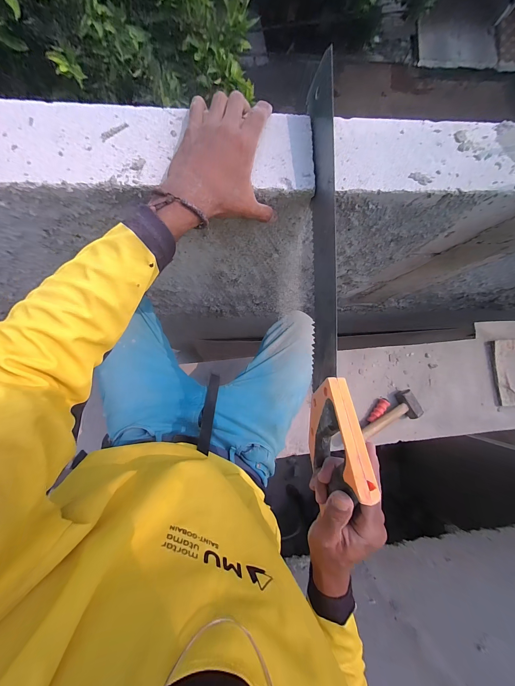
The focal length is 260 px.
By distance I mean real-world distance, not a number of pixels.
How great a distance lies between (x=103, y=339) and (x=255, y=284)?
0.444 metres

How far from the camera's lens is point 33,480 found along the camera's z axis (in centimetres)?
19.5

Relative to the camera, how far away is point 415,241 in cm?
47.0

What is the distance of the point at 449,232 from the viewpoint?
1.493 ft

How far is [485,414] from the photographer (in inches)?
36.30

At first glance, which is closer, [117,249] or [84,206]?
[117,249]

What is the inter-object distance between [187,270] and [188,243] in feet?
0.410

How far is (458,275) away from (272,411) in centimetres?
63.6

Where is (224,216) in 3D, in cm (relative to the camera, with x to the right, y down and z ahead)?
(-3.9, -14.9, 30.0)

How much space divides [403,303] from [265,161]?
0.879 m

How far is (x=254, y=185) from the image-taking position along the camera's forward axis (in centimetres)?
31.1

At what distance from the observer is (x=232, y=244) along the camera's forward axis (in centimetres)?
44.6

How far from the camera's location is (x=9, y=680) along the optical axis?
0.370 ft

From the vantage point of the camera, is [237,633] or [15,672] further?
[237,633]

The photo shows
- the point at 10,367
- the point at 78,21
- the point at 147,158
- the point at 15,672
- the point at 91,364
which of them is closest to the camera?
the point at 15,672

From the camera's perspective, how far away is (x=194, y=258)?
49.0cm

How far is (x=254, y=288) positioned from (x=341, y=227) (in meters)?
0.341

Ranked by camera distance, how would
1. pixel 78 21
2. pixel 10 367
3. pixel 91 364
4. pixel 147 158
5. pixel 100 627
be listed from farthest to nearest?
pixel 78 21 > pixel 147 158 > pixel 91 364 > pixel 10 367 > pixel 100 627

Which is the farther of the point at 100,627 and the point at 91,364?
the point at 91,364

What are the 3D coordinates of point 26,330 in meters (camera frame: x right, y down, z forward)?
(-0.202, -0.011, 0.223)

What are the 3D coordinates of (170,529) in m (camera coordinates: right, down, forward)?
(-0.085, 0.181, 0.248)

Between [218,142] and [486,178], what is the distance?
357 millimetres

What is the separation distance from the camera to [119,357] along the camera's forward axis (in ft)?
1.767
